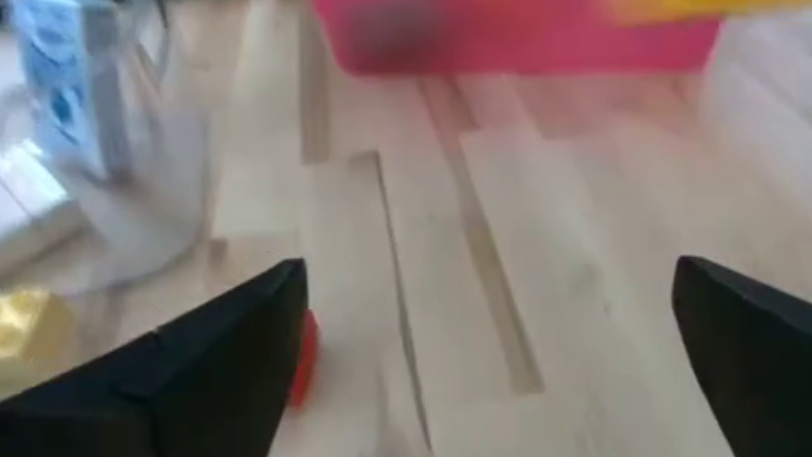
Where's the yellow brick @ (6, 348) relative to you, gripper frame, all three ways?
I'd say 17.6 cm to the left, 7.8 cm down and 8.2 cm forward.

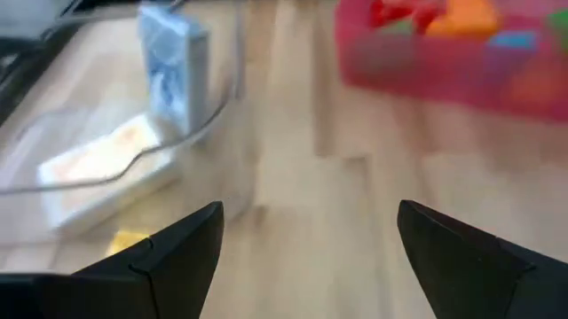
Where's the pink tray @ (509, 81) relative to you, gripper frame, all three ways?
I'd say 15.9 cm to the right, 4.0 cm up and 12.9 cm forward.

